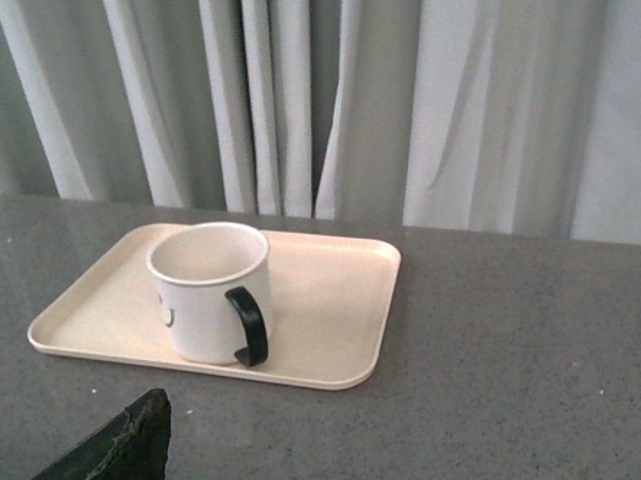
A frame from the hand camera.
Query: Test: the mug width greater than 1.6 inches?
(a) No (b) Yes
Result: b
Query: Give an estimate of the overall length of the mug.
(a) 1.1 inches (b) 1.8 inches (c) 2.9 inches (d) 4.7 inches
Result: d
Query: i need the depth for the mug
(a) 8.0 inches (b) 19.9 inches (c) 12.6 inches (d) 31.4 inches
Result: b
